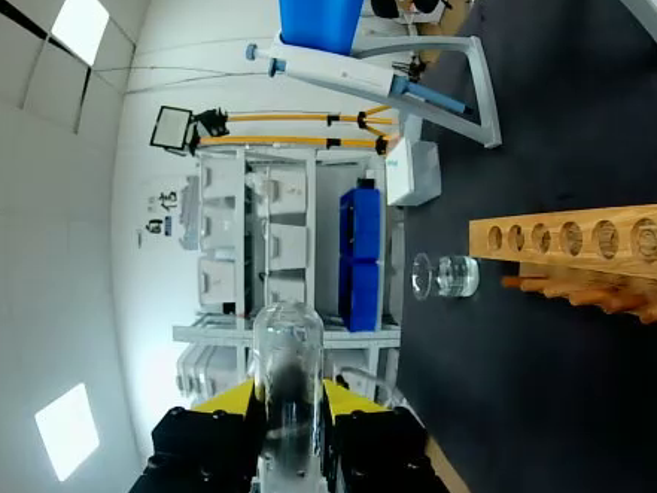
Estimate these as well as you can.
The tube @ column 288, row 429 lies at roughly 0.13 m from the camera.
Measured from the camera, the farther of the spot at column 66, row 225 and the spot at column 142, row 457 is the spot at column 142, row 457.
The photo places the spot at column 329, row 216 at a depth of 2.39 m.
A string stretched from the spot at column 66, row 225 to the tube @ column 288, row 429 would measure 2.38 m.
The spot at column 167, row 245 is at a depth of 2.29 m.
